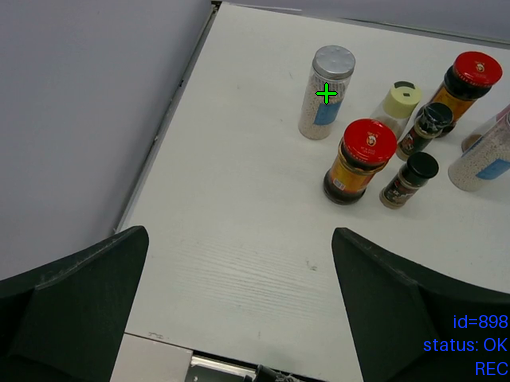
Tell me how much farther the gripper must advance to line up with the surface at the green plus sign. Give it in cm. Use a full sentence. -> The approach-axis offset between the TCP and the surface at the green plus sign is 31.3 cm.
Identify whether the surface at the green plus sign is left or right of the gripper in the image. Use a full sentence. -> To center on the surface at the green plus sign, the arm must translate right.
